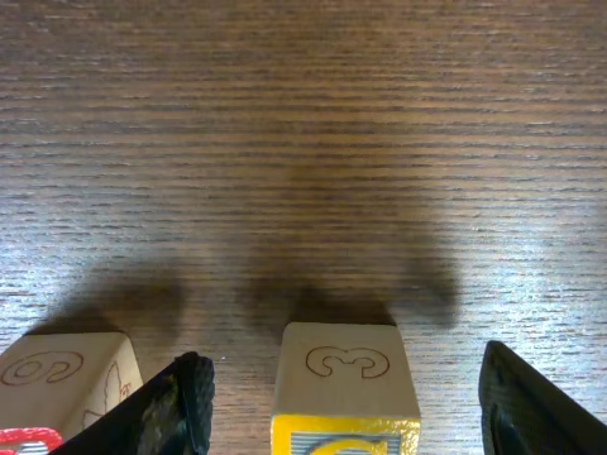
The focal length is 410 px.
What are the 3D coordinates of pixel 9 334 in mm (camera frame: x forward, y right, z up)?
(114, -78, -29)

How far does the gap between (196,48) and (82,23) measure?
22 millimetres

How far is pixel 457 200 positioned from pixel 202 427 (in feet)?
0.26

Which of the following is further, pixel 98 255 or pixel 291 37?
pixel 98 255

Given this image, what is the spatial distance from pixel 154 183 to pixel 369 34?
0.185 ft

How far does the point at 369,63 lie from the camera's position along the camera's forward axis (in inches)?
3.22

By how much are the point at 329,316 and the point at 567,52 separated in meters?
0.08

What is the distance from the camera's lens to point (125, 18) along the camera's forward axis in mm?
82

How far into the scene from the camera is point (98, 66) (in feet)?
0.28

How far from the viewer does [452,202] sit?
91mm

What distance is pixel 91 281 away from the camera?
10.6 cm

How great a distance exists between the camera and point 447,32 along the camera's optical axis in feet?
0.26

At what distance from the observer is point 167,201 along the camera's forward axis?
9.6 centimetres

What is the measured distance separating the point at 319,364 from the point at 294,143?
4.9 cm

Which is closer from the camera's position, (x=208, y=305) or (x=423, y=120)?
(x=423, y=120)

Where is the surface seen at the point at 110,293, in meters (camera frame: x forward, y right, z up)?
(0.107, -0.049, -0.017)

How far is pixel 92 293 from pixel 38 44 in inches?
2.28

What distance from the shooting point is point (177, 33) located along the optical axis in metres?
0.08

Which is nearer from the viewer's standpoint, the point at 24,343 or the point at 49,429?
the point at 49,429

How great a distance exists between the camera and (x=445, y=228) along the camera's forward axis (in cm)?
9.4

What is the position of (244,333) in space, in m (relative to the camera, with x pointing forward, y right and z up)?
(0.109, -0.015, -0.028)
